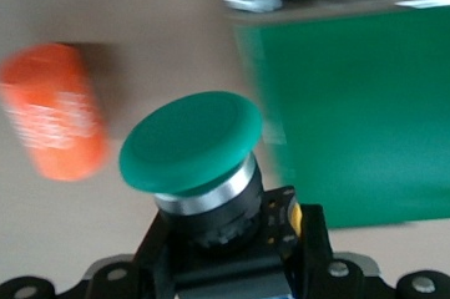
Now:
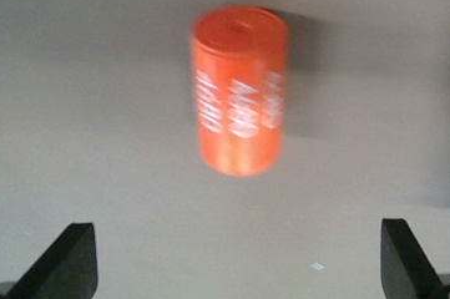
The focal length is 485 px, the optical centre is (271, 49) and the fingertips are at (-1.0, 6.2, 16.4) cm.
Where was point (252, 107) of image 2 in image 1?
[60, 124]
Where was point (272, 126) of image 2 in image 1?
[87, 135]
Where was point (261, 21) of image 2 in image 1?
[51, 53]
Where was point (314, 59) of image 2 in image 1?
[114, 73]
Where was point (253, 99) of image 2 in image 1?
[57, 117]
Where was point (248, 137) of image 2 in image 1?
[68, 148]
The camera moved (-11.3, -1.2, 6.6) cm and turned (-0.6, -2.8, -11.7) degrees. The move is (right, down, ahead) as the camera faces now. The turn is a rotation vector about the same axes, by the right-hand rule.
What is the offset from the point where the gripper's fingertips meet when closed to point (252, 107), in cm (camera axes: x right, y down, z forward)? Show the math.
Same point in image 1: (60, 124)
Lens distortion: small
Without the rotation = (60, 124) rotated by (0.6, 2.8, 11.7) degrees = (78, 76)
Parallax in x = 78 − 252 = -174 px
Pixels from centre = 78 − 271 = -193 px
Depth = (focal length × move right − pixels from centre × move ahead) ÷ parallax = (485 × (-11.3) − (-193) × 6.6) ÷ (-174) = (-5480.5 − (-1273.8)) ÷ (-174) = -4206.7 ÷ (-174) = 24.2 cm
Right of the camera = (x − centre x) × depth ÷ focal length = (252 − 271) × 24.2 ÷ 485 = -0.9 cm
Down from the camera = (y − centre y) × depth ÷ focal length = (107 − 49) × 24.2 ÷ 485 = 2.9 cm
From the fingertips = (right, down, depth) − fingertips = (-0.9, 2.9, 24.2) − (-1.0, 6.2, 16.4) = (0.1, -3.3, 7.8) cm
Between the fingers? no
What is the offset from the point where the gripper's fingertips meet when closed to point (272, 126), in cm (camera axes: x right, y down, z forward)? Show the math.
Same point in image 1: (87, 135)
Lens distortion: small
Without the rotation = (87, 135) rotated by (0.6, 2.8, 11.7) degrees = (101, 92)
Parallax in x = 101 − 272 = -171 px
Pixels from centre = 101 − 271 = -170 px
Depth = (focal length × move right − pixels from centre × move ahead) ÷ parallax = (485 × (-11.3) − (-170) × 6.6) ÷ (-171) = (-5480.5 − (-1122)) ÷ (-171) = -4358.5 ÷ (-171) = 25.5 cm
Right of the camera = (x − centre x) × depth ÷ focal length = (272 − 271) × 25.5 ÷ 485 = 0.1 cm
Down from the camera = (y − centre y) × depth ÷ focal length = (126 − 49) × 25.5 ÷ 485 = 4.0 cm
From the fingertips = (right, down, depth) − fingertips = (0.1, 4.0, 25.5) − (-1.0, 6.2, 16.4) = (1.1, -2.2, 9.1) cm
Between the fingers? no
